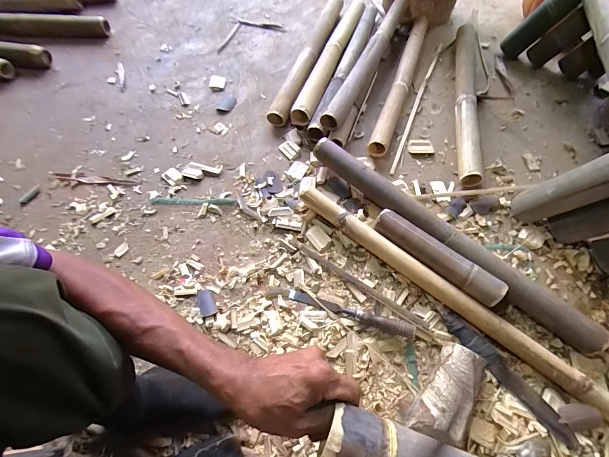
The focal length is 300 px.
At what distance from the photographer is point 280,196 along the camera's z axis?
71.2cm

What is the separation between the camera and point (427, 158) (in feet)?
2.545

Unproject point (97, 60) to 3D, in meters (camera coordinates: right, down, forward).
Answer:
(-0.666, -0.542, 0.971)

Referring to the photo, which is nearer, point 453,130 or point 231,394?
point 231,394

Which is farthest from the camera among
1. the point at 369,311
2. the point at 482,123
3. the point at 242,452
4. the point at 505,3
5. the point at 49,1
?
the point at 505,3

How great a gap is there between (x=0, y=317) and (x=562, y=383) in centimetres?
71.3

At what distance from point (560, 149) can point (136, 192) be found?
1.067 meters

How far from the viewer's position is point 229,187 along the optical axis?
0.737 m

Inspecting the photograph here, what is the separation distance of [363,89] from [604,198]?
22.71 inches

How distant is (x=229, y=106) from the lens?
0.867 meters

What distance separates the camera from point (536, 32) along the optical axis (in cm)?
88.3

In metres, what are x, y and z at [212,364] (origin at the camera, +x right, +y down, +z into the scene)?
(-0.092, 0.136, 0.302)

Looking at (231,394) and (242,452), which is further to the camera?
(242,452)

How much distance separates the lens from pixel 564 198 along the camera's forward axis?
58.4cm

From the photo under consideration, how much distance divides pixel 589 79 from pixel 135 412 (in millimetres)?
1348

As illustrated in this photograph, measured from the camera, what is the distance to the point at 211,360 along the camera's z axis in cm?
30.6

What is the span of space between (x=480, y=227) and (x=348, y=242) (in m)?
0.298

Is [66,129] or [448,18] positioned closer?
[66,129]

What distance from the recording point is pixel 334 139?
735 mm

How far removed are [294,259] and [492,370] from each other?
410 millimetres

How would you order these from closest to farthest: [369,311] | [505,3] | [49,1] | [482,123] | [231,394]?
[231,394], [369,311], [482,123], [49,1], [505,3]

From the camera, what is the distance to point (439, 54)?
0.973m

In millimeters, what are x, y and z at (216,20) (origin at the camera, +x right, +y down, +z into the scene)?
(-318, -750, 1088)
